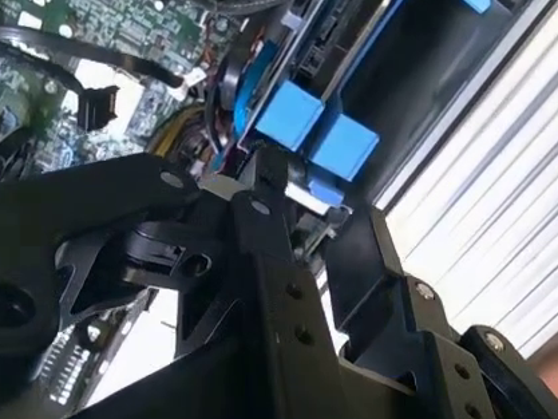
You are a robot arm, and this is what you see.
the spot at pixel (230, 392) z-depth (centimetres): 7.5
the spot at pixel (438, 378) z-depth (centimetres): 8.7
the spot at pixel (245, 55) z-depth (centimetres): 25.9
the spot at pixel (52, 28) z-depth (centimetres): 35.4
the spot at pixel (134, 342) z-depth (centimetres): 29.0
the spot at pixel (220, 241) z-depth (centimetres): 10.8
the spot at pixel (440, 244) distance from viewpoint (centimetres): 44.8
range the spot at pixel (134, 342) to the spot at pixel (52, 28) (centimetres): 21.3
